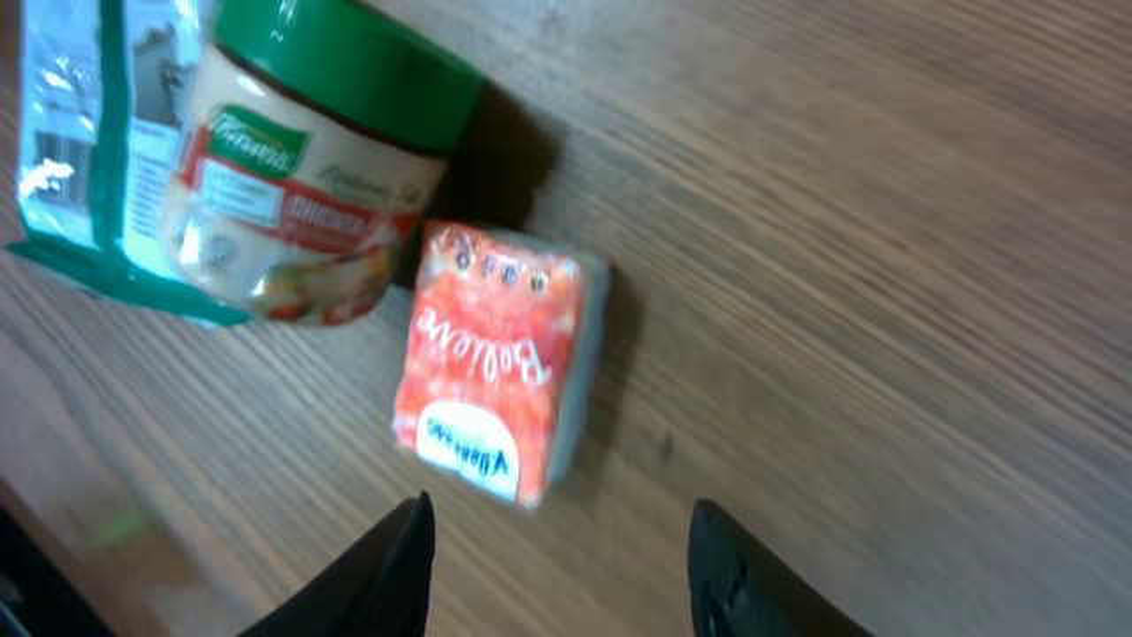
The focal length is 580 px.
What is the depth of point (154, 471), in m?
0.275
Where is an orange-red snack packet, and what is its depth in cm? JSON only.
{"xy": [504, 328], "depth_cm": 15.8}
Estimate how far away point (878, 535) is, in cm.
15.6
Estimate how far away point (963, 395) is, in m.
0.144
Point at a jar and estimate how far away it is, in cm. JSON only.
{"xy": [331, 103], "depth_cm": 13.3}
